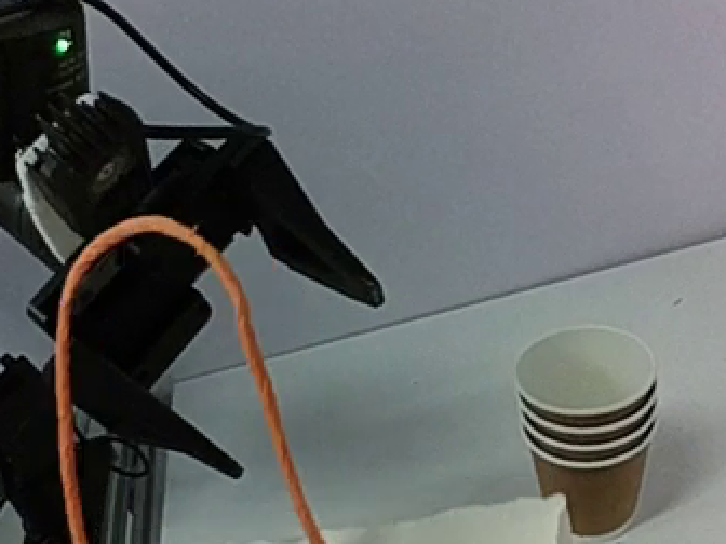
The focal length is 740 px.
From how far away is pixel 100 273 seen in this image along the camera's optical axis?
0.929 ft

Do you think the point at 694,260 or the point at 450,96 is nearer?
the point at 450,96

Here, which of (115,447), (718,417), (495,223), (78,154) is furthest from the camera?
(495,223)

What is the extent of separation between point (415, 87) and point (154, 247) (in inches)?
16.29

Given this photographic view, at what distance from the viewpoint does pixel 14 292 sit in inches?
26.36

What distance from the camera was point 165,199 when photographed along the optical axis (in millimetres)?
285

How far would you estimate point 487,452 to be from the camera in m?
0.569

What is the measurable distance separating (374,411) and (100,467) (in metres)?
0.251

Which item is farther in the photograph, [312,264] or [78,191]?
[312,264]

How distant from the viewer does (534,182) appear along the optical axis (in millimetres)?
711

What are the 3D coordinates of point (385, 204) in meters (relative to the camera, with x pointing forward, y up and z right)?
(0.698, 0.064, 0.021)

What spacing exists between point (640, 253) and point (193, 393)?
0.496 meters

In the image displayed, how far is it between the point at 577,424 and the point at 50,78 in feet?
1.066

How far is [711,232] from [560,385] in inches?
17.50

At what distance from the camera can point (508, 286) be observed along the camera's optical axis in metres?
0.760

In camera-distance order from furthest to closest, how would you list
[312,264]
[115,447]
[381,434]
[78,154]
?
[115,447] → [381,434] → [312,264] → [78,154]

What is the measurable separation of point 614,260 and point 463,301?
17.2 centimetres

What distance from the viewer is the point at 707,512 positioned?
46.2cm

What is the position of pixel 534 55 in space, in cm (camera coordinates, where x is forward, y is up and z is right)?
(65.1, 20.1, 15.6)

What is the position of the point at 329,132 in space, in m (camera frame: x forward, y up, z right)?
(0.657, 0.125, -0.030)

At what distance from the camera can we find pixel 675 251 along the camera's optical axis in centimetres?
76.8

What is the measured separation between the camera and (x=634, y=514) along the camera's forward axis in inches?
18.59

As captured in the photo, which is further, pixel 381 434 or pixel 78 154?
pixel 381 434
